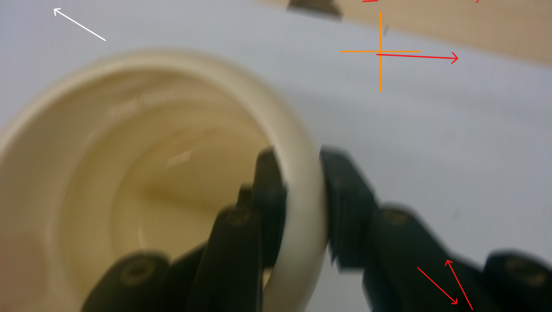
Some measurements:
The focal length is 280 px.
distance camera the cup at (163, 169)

The cup at (163, 169) sits about 16.5 centimeters away.

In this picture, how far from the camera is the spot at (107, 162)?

Roughly 14.8 centimeters.

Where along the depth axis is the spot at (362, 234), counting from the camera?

The depth is 7.5 centimeters.

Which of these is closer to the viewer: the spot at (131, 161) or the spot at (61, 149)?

The spot at (61, 149) is nearer the lens.

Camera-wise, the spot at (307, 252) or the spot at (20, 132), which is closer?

Closer: the spot at (307, 252)

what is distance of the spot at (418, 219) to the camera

It's about 6.9 centimeters away.

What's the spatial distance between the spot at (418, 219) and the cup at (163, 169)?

Roughly 13.9 centimeters in a straight line.

